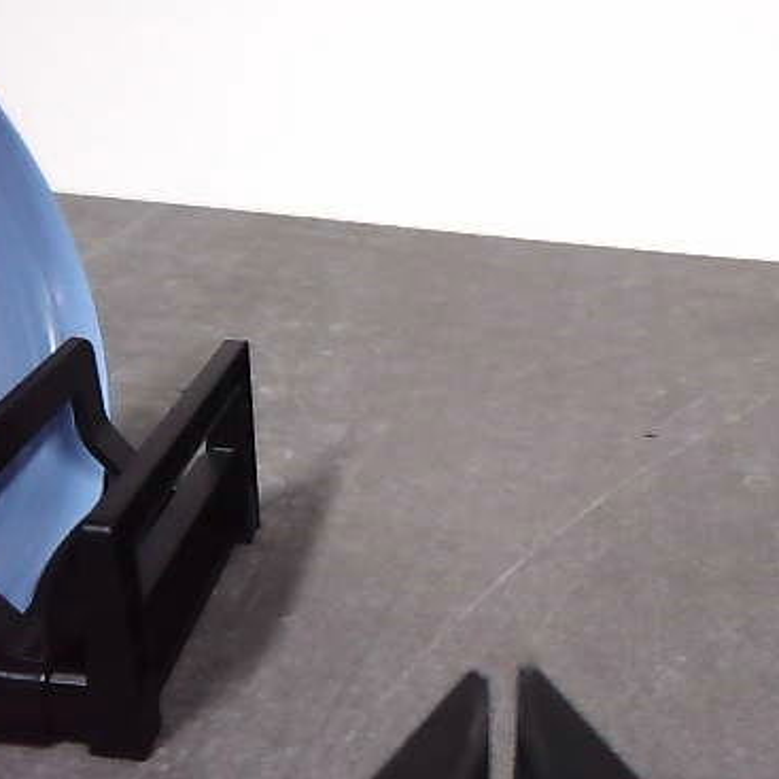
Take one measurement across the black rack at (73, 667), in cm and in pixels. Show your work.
True size: about 12.3 cm
Edge pixels: (12, 739), (58, 349)
Size in pixels = sqrt((58 - 12)^2 + (739 - 349)^2) = 393 px
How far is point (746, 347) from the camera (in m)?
0.56
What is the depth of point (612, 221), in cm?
70.2
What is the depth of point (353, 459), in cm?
42.0
